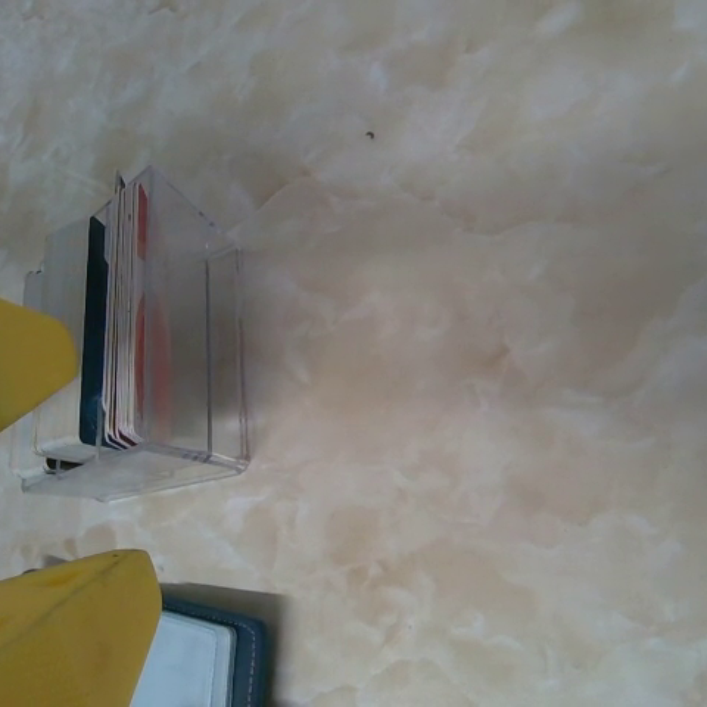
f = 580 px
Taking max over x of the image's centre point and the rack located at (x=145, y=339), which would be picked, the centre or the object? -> the centre
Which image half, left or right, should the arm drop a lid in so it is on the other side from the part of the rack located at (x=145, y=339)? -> right
